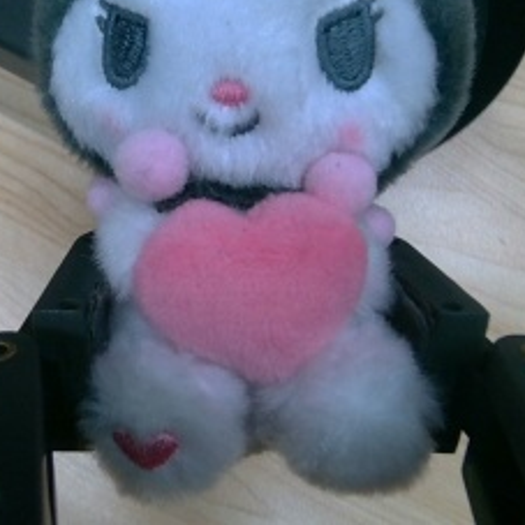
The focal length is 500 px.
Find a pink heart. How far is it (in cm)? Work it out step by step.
Location: (248, 278)
Edges: (159, 231), (345, 318)
Size in the image = √((345 − 159)² + (318 − 231)²) = 205 px
Actual size ≈ 2.4 cm
Distance = focal length × actual size ÷ size in the image = 500 × 2.4 ÷ 205 = 5.9 cm
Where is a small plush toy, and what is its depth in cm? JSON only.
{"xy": [253, 89], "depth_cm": 5.9}
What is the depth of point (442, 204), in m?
0.184
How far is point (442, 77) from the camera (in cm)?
6.2
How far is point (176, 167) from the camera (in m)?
0.060
